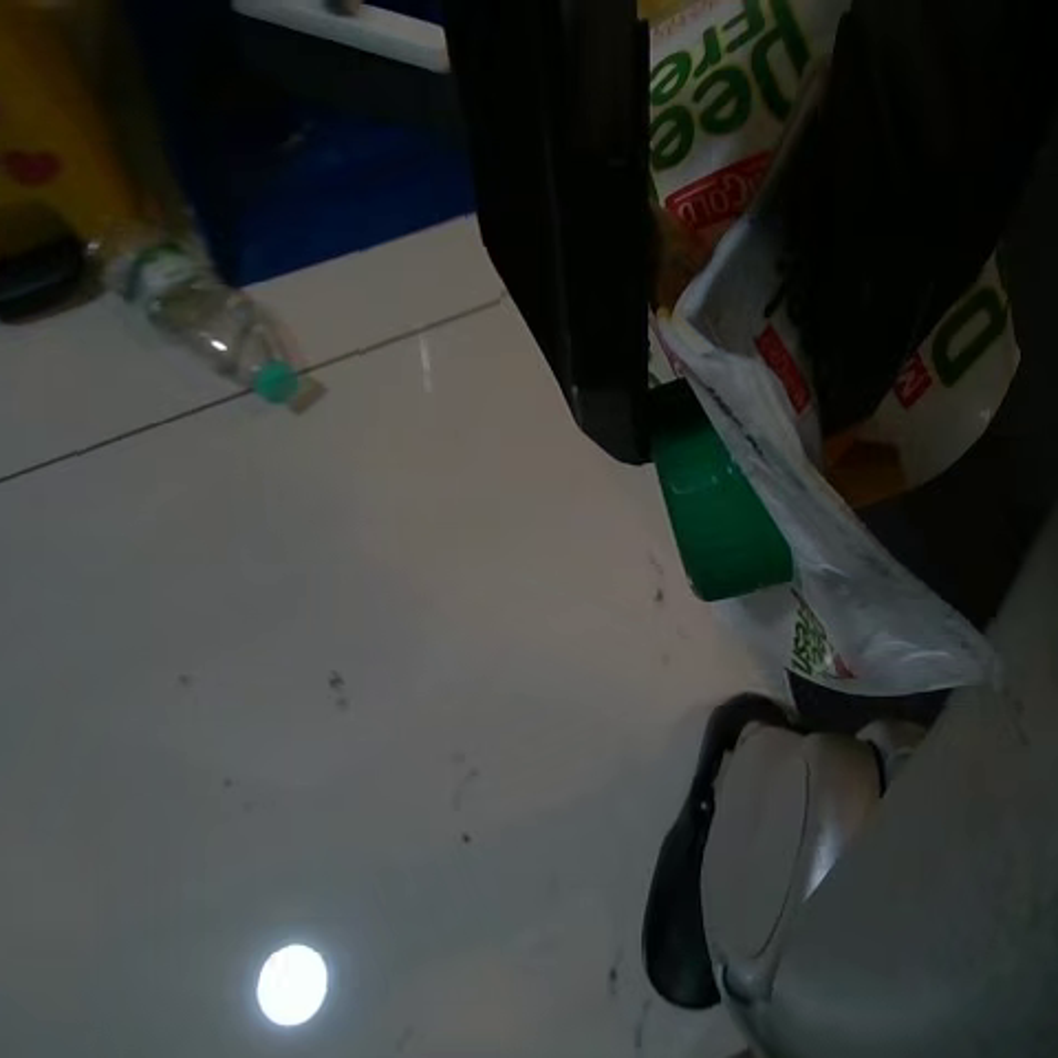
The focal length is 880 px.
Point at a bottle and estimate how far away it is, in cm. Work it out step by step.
Pixel: (159, 276)
Edge pixels: (110, 239), (312, 400)
Size in pixels = sqrt((312 - 110)^2 + (400 - 239)^2) = 258 px
Real size: about 19.6 cm
Depth = focal length * real size / size in pixels = 880 * 19.6 / 258 = 66.9 cm
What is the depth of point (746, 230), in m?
0.077
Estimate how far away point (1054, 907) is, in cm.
14.4
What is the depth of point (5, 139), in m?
0.590
